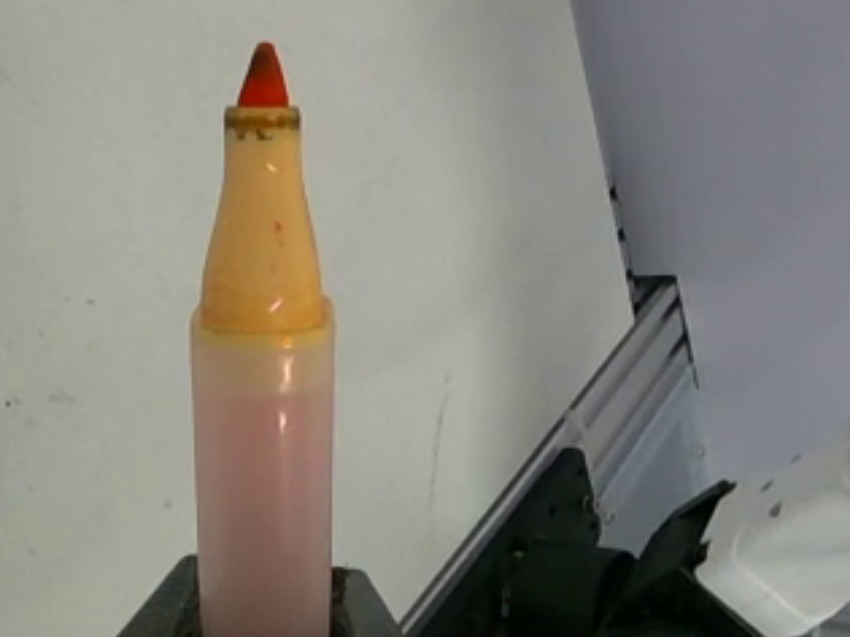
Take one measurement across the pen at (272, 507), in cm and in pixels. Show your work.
True size ≈ 1.4 cm
Endpoints: (198, 507), (330, 507)
Size in pixels = 330 - 198 = 132 px
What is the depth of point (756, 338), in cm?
73.4
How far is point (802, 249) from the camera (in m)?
0.679
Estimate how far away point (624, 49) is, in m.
0.667
